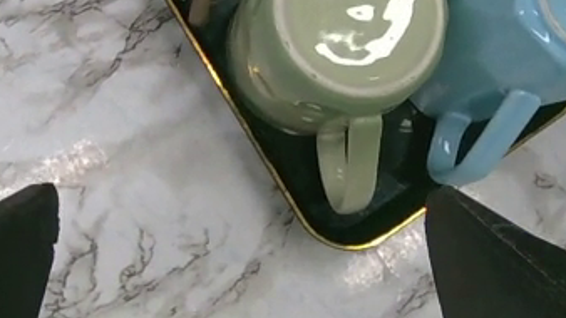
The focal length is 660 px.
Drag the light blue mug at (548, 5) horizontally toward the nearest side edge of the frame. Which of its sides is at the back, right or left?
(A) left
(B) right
A
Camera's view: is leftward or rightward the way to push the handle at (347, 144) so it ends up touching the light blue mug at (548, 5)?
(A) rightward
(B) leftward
A
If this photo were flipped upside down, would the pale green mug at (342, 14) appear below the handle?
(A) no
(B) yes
B
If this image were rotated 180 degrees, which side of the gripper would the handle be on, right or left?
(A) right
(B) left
B
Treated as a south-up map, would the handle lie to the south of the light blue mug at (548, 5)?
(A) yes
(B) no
B
